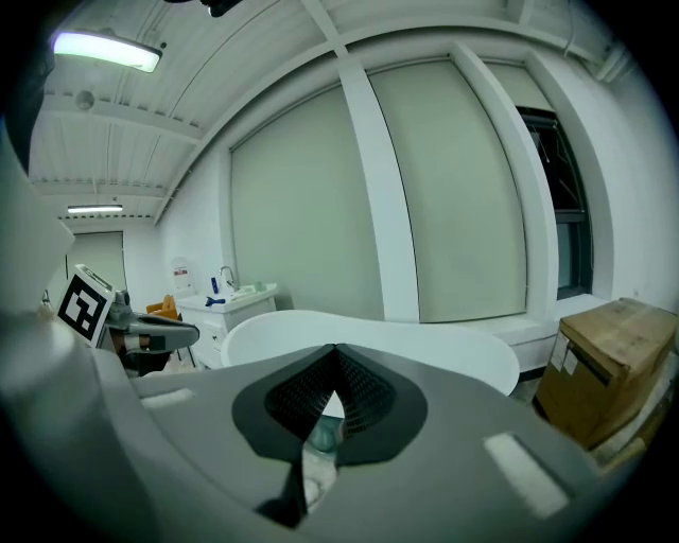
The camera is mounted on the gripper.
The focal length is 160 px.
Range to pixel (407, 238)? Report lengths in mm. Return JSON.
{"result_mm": 819}

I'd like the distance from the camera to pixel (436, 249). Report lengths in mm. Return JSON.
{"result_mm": 886}

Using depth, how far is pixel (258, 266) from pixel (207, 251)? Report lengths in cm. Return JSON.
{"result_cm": 81.5}

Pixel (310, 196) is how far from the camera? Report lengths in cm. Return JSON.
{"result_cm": 115.8}

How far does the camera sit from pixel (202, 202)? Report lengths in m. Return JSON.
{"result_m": 1.587}

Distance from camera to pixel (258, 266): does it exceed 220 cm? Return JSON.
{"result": false}

